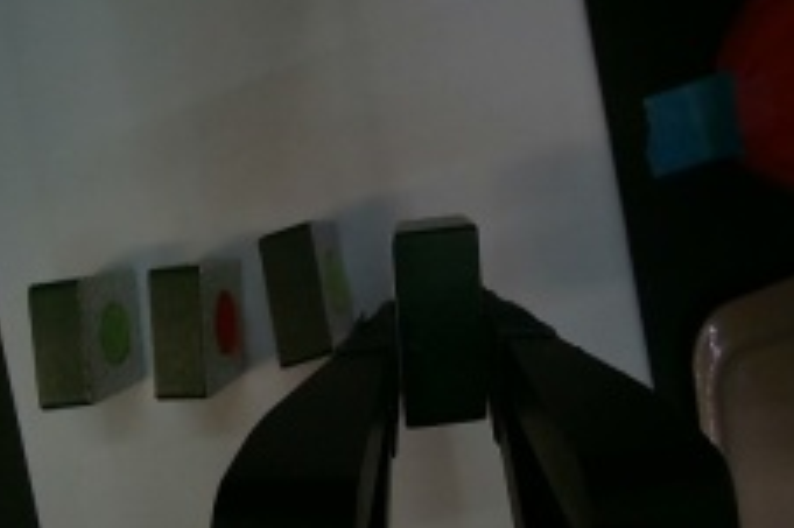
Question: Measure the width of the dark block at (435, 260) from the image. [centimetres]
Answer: 1.8 centimetres

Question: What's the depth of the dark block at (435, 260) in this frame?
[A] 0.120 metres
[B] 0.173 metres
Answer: [A]

